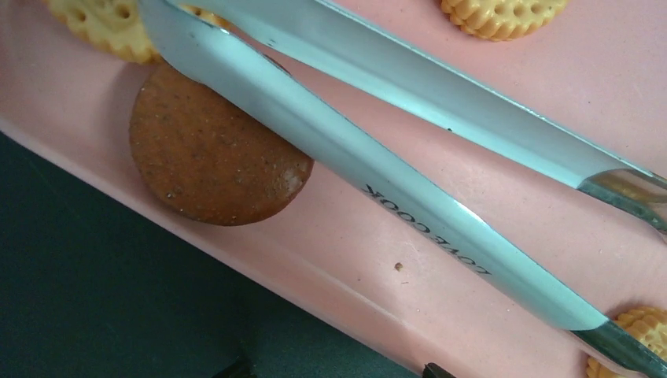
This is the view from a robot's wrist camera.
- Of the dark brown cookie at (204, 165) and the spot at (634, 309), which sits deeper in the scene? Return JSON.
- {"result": "spot at (634, 309)"}
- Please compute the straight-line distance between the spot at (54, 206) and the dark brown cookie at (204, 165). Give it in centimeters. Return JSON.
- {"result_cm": 4.8}
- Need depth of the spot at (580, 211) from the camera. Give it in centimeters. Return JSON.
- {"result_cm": 12.5}
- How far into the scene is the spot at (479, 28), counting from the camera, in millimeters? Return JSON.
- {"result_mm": 98}
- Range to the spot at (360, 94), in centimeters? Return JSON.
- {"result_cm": 10.1}
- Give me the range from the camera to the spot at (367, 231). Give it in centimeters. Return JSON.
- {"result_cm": 10.9}
